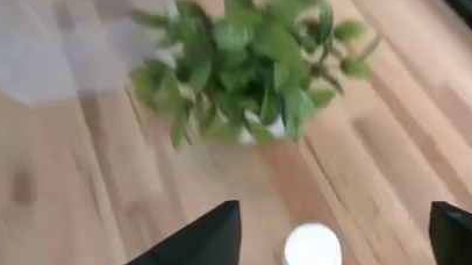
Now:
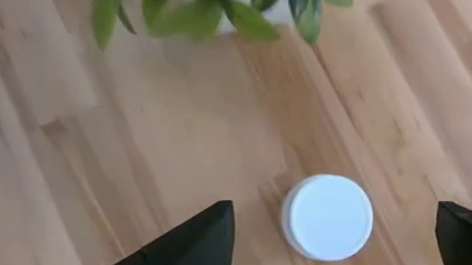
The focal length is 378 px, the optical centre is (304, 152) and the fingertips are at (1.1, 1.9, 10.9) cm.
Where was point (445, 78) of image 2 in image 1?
[409, 167]
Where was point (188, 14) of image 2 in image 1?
[224, 130]
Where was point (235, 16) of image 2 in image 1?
[251, 130]
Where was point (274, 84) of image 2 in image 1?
[283, 175]
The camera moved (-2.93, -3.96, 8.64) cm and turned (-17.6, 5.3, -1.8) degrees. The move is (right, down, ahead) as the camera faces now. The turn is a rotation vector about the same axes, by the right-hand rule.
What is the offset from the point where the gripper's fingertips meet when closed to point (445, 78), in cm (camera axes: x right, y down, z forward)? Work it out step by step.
In image 1: (409, 167)
Lens distortion: small
Corrected for the turn = (409, 167) rotated by (17.6, -5.3, 1.8) degrees = (376, 52)
Disparity in x = 376 - 445 = -69 px
Pixels from centre = 376 - 304 = 72 px
Depth = (focal length · move right - pixels from centre · move ahead) / disparity = (378 · (-2.93) - 72 · 8.64) / (-69) = (-1107.54 - 622.08) / (-69) = -1729.62 / (-69) = 25.1 cm
Right of the camera = (x - centre x) · depth / focal length = (445 - 304) · 25.1 / 378 = 9.4 cm
Down from the camera = (y - centre y) · depth / focal length = (78 - 152) · 25.1 / 378 = -4.9 cm
Offset = (right, down, depth) - fingertips = (9.4, -4.9, 25.1) - (1.1, 1.9, 10.9) = (8.3, -6.8, 14.2) cm
Would the fingertips close on that exact spot? no
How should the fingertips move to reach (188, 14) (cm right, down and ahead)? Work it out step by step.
In image 1: (224, 130)
Lens distortion: small, but the point shifts too little to triangulate reliably
Estimated depth ≈ 14.0 cm
Right of the camera = (x - centre x) · depth / focal length = (188 - 304) · 14.0 / 378 = -4.3 cm
Down from the camera = (y - centre y) · depth / focal length = (14 - 152) · 14.0 / 378 = -5.1 cm
Offset = (right, down, depth) - fingertips = (-4.3, -5.1, 14.0) - (1.1, 1.9, 10.9) = (-5.4, -7.0, 3.1) cm
Would the fingertips close on that exact spot? no
